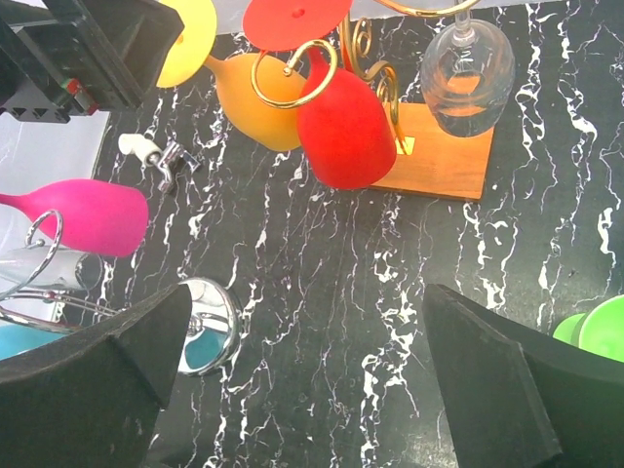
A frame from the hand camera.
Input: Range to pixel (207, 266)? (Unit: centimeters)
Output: Along the camera's viewing axis, pixel (207, 266) is 65.0cm out.
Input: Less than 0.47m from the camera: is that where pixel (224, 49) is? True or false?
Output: false
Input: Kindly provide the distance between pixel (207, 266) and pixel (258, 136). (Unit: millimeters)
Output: A string stretched from pixel (207, 266) to pixel (258, 136) would measure 295mm.
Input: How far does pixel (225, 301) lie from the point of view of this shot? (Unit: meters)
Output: From the viewpoint of this photo, pixel (225, 301) is 0.605m away.
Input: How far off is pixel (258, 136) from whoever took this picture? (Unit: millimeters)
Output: The estimated depth of pixel (258, 136) from the camera is 418mm.
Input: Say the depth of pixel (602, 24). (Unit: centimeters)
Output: The depth of pixel (602, 24) is 51.9cm.
